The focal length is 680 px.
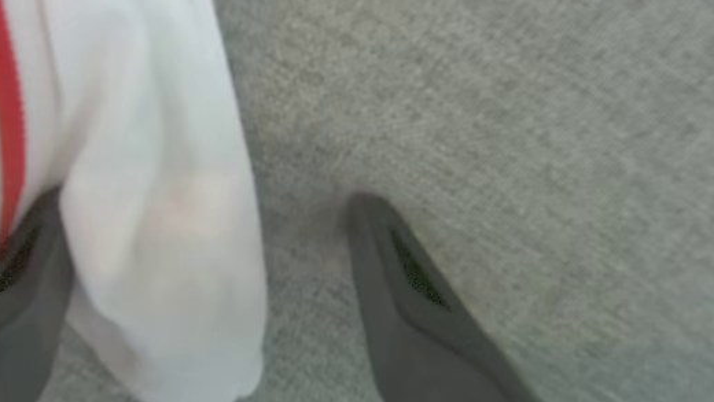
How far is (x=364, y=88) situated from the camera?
3.33 inches

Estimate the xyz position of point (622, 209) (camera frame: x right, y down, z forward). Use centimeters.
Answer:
(3.4, 0.1, 9.9)

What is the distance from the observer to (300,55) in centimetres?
8.2

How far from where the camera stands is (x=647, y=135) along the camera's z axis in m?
0.095

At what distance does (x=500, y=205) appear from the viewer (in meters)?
0.095

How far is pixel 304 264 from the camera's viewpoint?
0.093 m

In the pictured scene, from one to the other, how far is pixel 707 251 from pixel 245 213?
62mm

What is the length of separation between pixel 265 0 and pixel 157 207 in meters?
0.030

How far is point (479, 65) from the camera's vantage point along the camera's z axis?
87 millimetres

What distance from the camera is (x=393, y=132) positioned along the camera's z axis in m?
0.088

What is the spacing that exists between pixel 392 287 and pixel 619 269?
0.034 m

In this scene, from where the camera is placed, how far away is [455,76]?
86 millimetres

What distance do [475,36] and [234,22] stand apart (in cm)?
2.9

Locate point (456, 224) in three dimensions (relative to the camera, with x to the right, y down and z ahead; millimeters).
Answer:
(12, 3, 95)

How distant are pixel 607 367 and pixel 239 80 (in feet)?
0.220

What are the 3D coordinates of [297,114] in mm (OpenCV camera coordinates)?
(-7, -11, 84)

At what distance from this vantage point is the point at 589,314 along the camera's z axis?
0.341 ft
